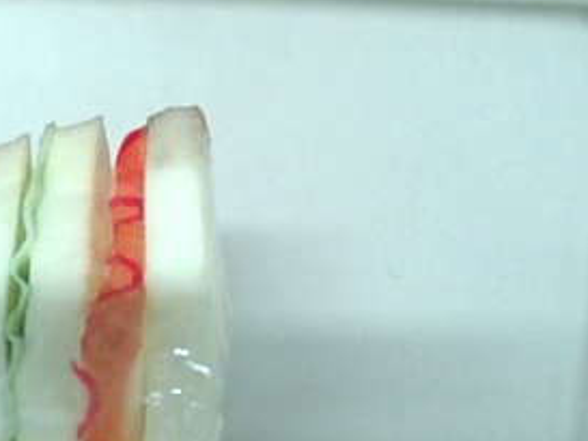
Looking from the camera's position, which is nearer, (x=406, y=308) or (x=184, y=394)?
(x=184, y=394)

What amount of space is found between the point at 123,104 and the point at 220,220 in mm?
57

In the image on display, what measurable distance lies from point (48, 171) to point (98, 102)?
0.17 metres

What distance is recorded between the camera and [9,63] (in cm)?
29.9

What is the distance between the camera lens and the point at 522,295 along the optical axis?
0.35 meters

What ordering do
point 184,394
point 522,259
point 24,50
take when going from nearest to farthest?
point 184,394 < point 24,50 < point 522,259

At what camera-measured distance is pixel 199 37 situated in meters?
0.32

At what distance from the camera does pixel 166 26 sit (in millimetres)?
313

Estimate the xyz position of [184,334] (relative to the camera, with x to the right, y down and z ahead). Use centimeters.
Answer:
(-1.8, 1.8, 13.2)

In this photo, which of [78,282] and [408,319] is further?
[408,319]

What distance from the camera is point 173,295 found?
13.4cm

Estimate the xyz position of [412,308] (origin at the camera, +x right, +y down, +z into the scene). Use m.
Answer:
(0.046, 0.036, 0.341)

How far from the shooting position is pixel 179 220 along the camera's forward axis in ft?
0.46

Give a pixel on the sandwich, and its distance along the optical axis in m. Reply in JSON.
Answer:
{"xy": [85, 386], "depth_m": 0.127}

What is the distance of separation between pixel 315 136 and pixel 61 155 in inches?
7.36

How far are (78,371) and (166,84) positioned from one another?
201 mm

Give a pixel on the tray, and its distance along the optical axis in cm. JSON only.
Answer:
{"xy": [436, 289], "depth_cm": 34.3}

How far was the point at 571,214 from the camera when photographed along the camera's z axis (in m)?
0.35

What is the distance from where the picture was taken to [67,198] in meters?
0.14
